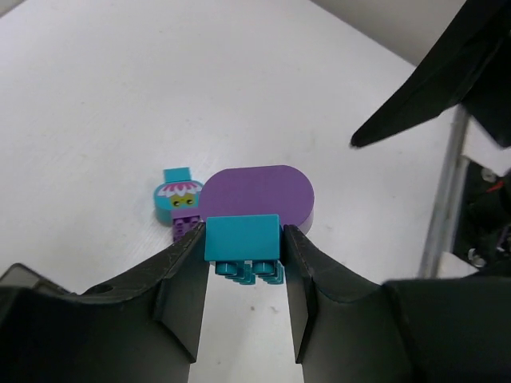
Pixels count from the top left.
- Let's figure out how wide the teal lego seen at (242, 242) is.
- 3.0 cm
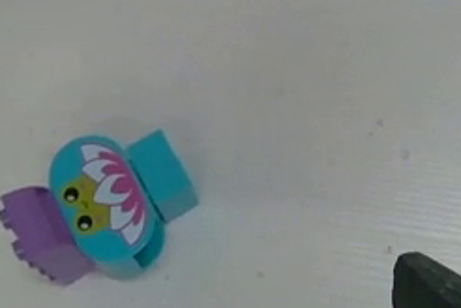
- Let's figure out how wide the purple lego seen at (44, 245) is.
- 2.5 cm
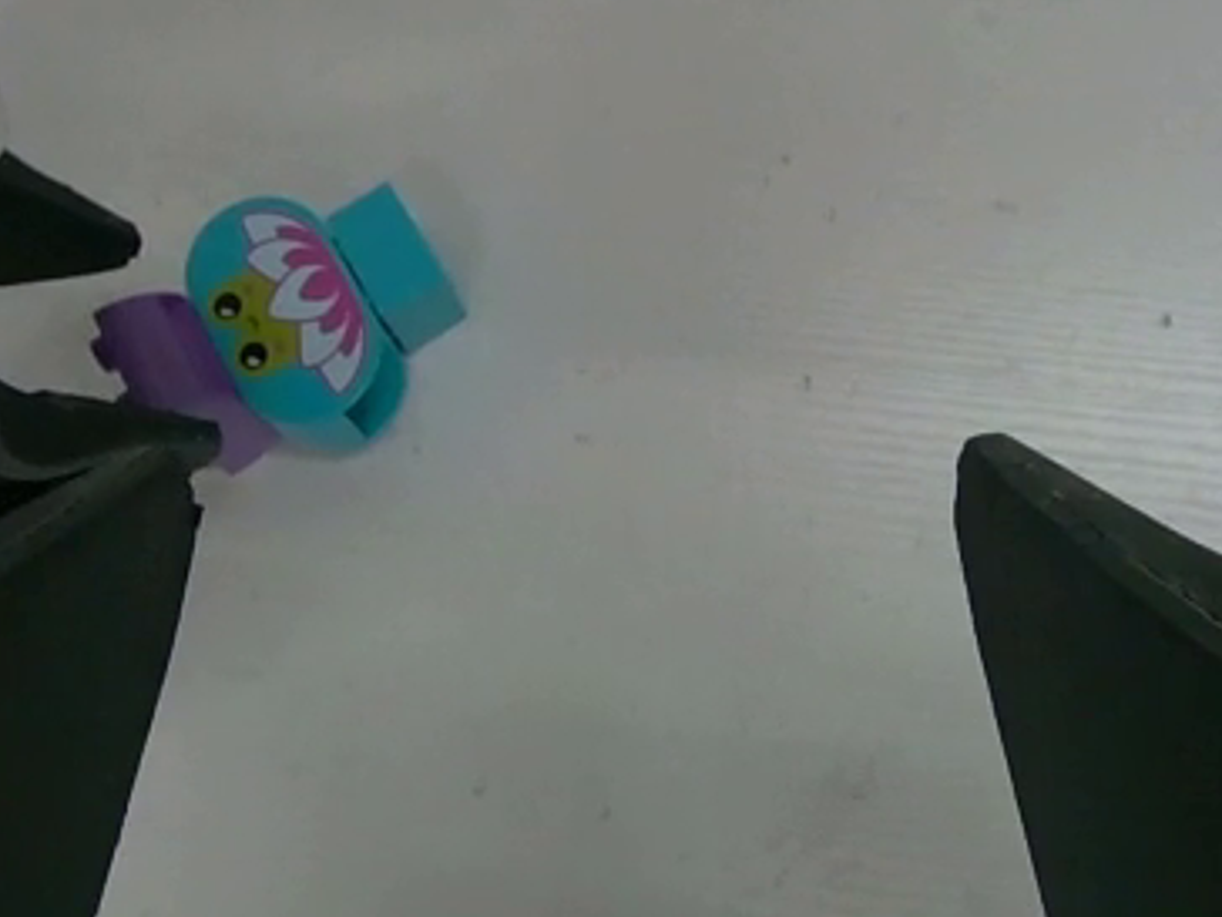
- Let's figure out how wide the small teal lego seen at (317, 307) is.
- 5.6 cm
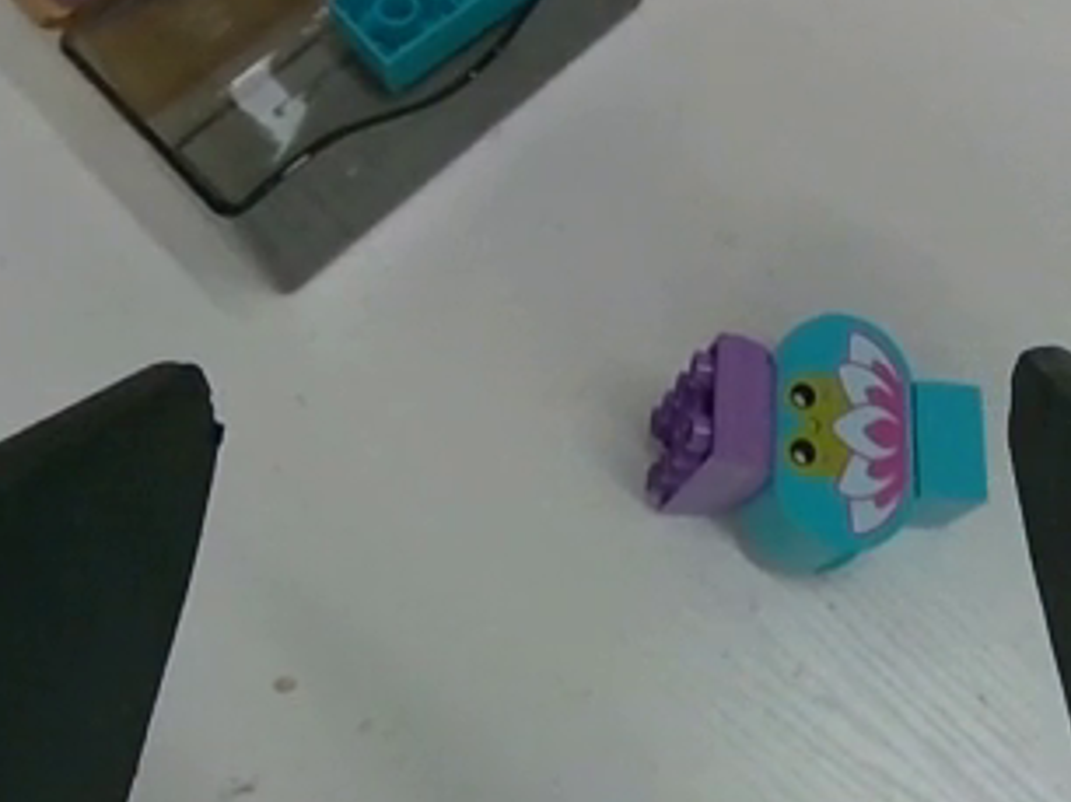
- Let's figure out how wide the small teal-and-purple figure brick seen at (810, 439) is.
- 6.0 cm
